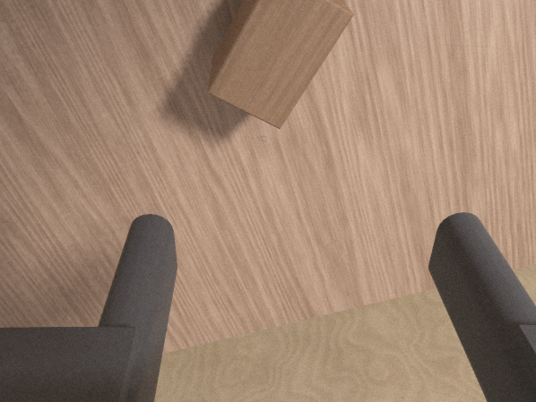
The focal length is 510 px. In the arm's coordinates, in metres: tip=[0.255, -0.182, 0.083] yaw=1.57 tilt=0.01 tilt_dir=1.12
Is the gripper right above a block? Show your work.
Block: pixel (277, 44)
Where the gripper would land: (273, 59)
Offset right in the image: about 0.002 m
Offset up in the image: about 0.006 m
Image right, in the arm's axes = (cos(yaw), sin(yaw)) = (cos(1.57), sin(1.57)) = (0.001, 1.000)
Image up, in the arm's axes = (-sin(yaw), cos(yaw)) = (-1.000, 0.001)
Move = offset right * image right + offset up * image up = 0.002 * (0.001, 1.000) + 0.006 * (-1.000, 0.001) = (-0.006, 0.002) m
Target = tip + move = (0.255, -0.182) + (-0.006, 0.002) = (0.249, -0.180) m
Length of the move = sqrt((-0.006)^2 + 0.002^2) = 0.006 m
Lined up (within 0.02 m)? 0.006 < 0.02, so yes
